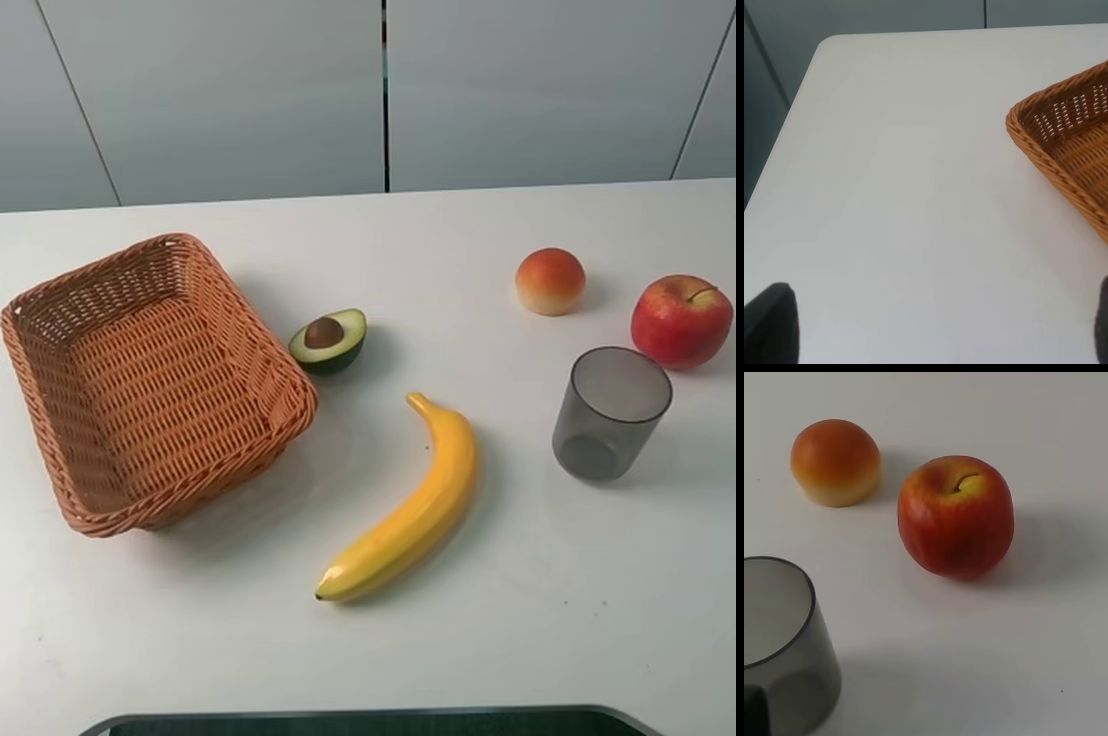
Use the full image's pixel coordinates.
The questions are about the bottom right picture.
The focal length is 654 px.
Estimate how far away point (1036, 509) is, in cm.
50.5
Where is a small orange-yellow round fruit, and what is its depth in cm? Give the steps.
Pixel: (835, 461)
Endpoints: (790, 463), (880, 463)
Size in pixels = 880 - 790 = 90 px
Physical size: about 6.7 cm
Distance = focal length * physical size / size in pixels = 654 * 6.7 / 90 = 48.7 cm
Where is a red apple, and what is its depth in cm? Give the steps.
Pixel: (957, 518)
Endpoints: (956, 456), (956, 579)
Size in pixels = 579 - 456 = 123 px
Physical size: about 8.3 cm
Distance = focal length * physical size / size in pixels = 654 * 8.3 / 123 = 44.1 cm
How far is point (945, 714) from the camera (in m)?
0.394
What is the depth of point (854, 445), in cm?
49.2
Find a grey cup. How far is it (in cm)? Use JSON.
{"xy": [755, 639], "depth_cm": 38.6}
